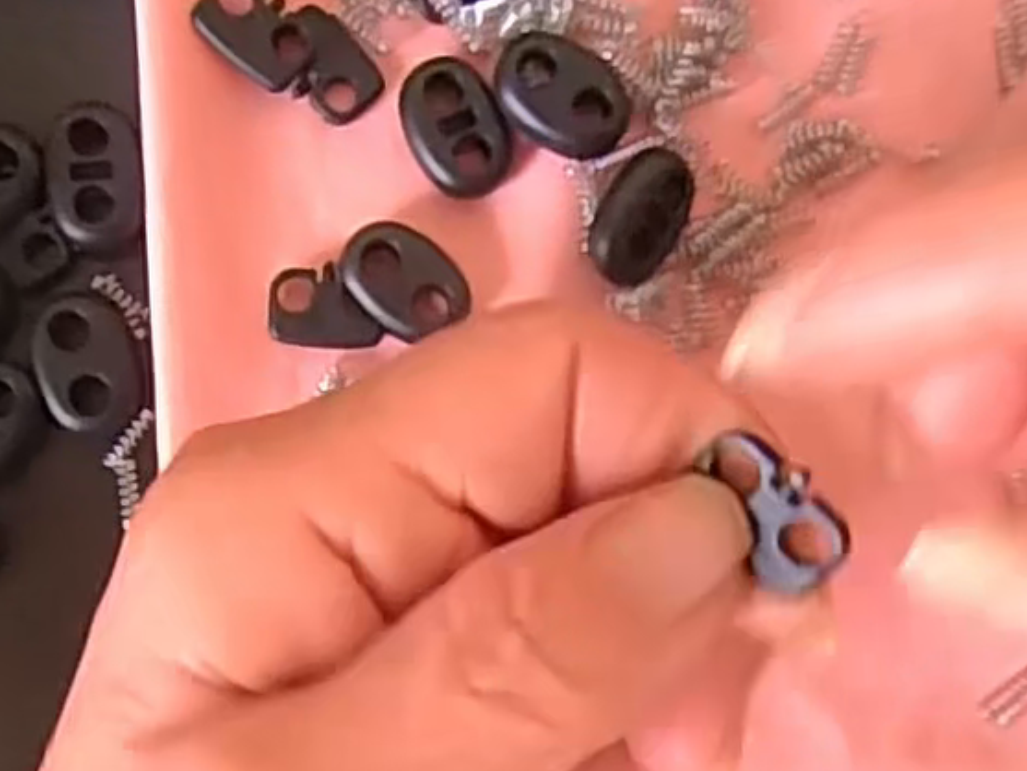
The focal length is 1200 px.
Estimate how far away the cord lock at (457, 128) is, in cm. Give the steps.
Opposite edges: (422, 63), (486, 194)
True size ≈ 2.3 cm
Size in the image = √((486 − 422)² + (194 − 63)²) = 146 px
Distance = focal length × true size ÷ size in the image = 1200 × 2.3 ÷ 146 = 18.9 cm
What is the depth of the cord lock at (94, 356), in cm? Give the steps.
Opposite edges: (87, 294), (87, 434)
True size ≈ 2.1 cm
Size in the image = 434 − 294 = 140 px
Distance = focal length × true size ÷ size in the image = 1200 × 2.1 ÷ 140 = 18.0 cm
